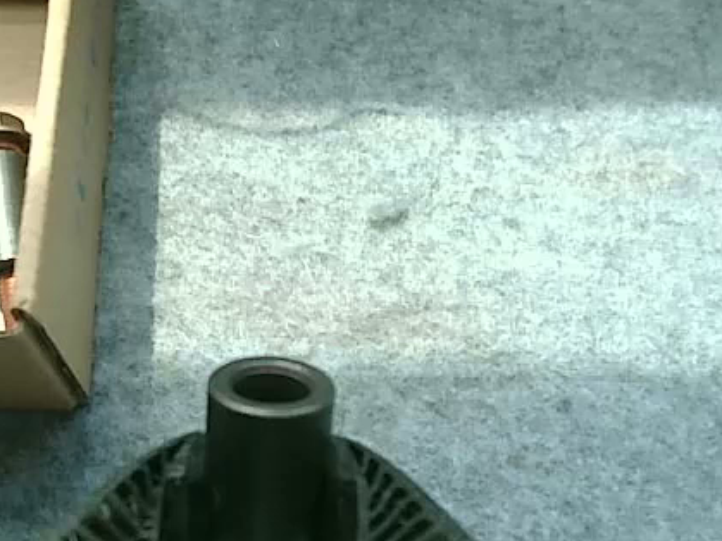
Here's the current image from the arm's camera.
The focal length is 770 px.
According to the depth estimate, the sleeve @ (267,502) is 4 in from the camera.
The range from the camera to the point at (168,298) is 8 in.
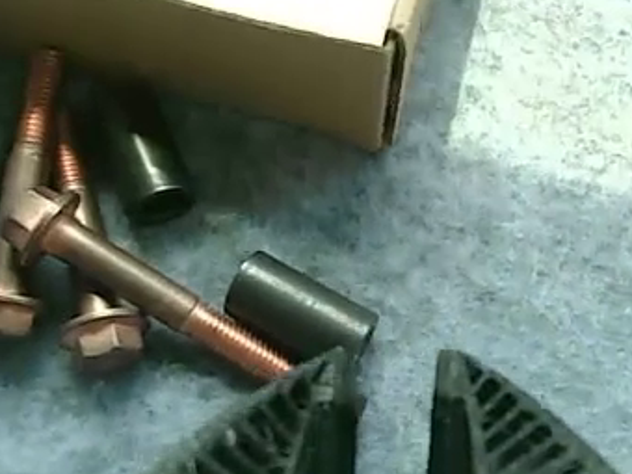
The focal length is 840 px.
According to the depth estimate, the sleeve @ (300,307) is 8 in from the camera.
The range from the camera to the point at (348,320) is 8 in.
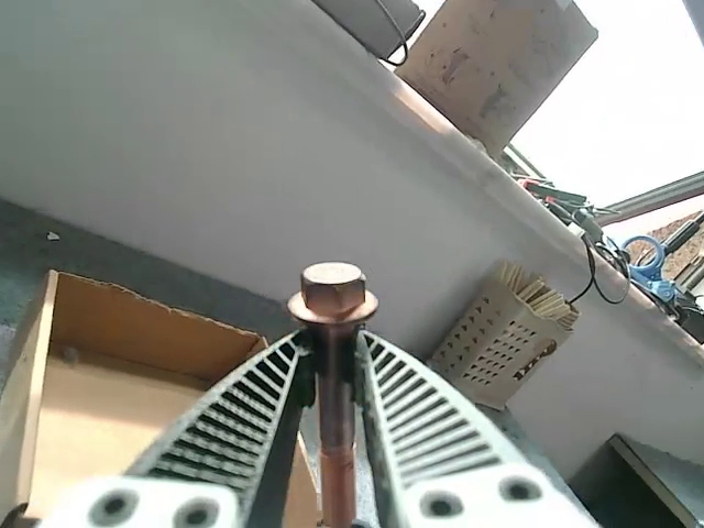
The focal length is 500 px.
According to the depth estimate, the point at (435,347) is 27 in from the camera.
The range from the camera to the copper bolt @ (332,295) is 4 in.
